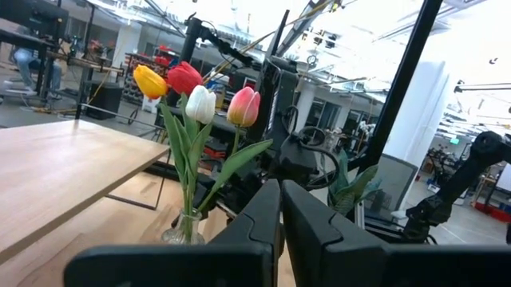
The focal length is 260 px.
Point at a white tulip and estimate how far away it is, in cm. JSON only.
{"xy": [200, 108], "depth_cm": 33.7}
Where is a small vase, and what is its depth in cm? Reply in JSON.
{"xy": [184, 234], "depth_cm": 35.7}
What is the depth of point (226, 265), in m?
0.035
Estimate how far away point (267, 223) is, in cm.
6.7
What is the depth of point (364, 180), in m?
0.582
